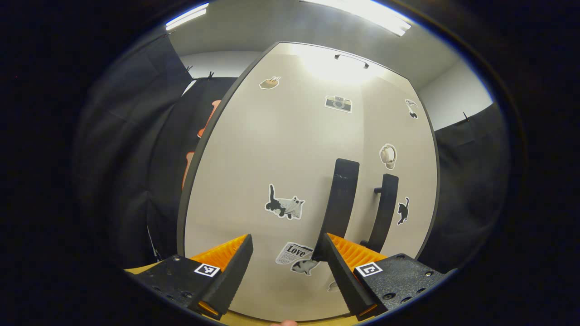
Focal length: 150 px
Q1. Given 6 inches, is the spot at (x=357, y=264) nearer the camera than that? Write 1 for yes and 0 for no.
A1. 1

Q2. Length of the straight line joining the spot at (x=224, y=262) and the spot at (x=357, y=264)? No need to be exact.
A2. approximately 4 inches

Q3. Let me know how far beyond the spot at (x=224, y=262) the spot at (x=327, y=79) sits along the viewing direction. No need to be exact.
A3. approximately 7 inches

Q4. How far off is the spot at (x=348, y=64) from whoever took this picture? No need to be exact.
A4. approximately 12 inches

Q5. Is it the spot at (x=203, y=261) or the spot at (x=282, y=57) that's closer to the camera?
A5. the spot at (x=203, y=261)

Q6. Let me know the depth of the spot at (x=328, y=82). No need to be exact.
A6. approximately 10 inches

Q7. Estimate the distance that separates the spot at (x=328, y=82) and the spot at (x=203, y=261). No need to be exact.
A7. approximately 15 inches

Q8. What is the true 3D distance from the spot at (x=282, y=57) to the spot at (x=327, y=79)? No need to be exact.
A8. approximately 6 inches

